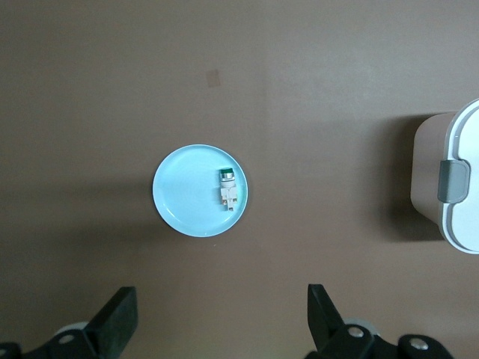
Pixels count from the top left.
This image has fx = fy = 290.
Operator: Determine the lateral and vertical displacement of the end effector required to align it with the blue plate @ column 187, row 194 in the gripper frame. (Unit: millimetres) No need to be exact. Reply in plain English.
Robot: Move 100 mm to the left and 1 mm up.
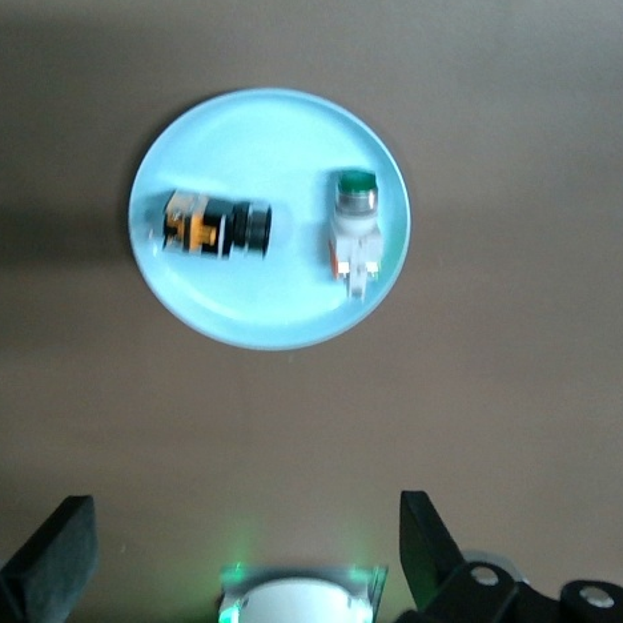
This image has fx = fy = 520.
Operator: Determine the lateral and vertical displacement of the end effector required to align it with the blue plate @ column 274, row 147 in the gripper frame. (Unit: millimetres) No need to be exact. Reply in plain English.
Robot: Move 4 mm to the right and 150 mm up.
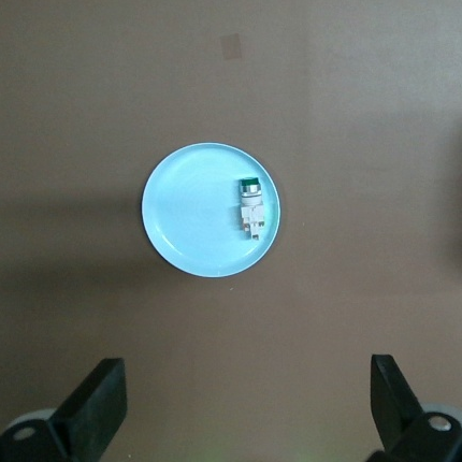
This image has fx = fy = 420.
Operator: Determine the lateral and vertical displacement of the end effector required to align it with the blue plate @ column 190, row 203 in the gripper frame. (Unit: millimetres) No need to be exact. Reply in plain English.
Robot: Move 108 mm to the left and 33 mm up.
